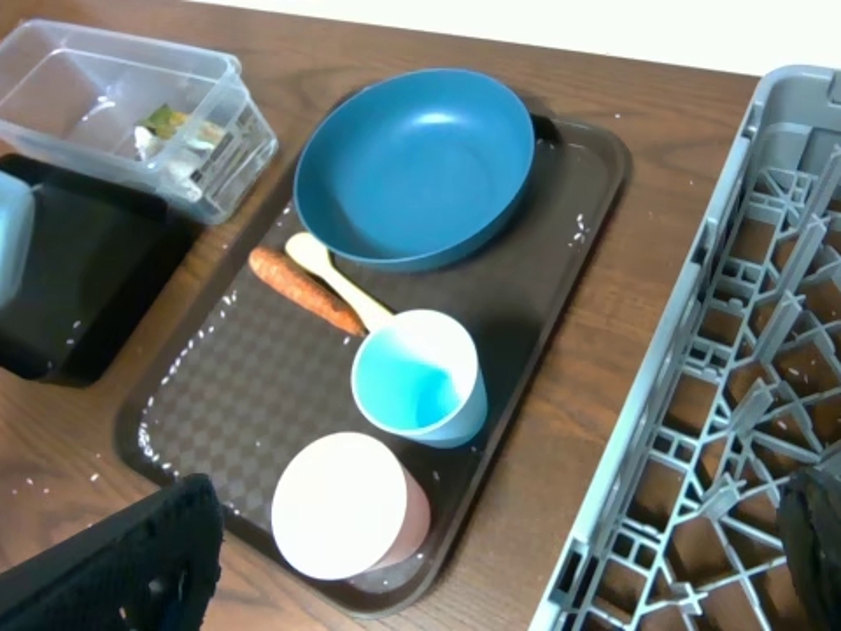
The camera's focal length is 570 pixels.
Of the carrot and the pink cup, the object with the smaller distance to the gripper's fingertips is the pink cup.
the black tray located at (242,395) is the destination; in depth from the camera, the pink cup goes farther
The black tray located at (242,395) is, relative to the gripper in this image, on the left.
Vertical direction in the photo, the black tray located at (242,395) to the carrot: up.
